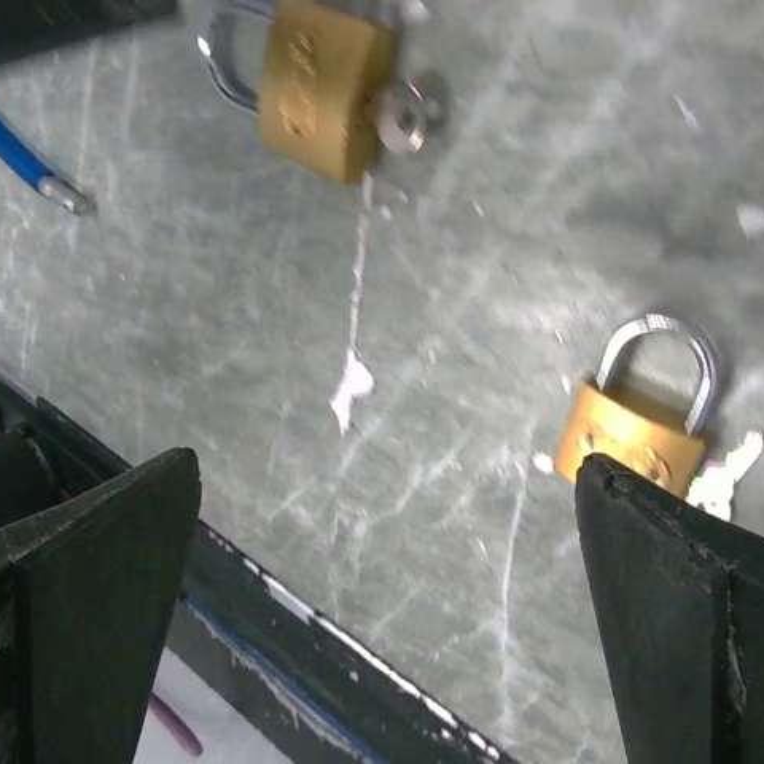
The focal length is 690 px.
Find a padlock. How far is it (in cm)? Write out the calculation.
Location: (624, 428)
Endpoints: (581, 386), (706, 426)
Size in the image = √((706 − 581)² + (426 − 386)²) = 131 px
Actual size ≈ 3.4 cm
Depth = focal length × actual size ÷ size in the image = 690 × 3.4 ÷ 131 = 17.9 cm
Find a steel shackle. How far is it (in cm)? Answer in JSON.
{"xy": [648, 325], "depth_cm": 18.5}
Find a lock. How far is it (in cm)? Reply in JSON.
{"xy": [330, 104], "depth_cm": 20.8}
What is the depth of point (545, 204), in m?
0.194
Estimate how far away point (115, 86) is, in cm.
29.7
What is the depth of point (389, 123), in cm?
21.6
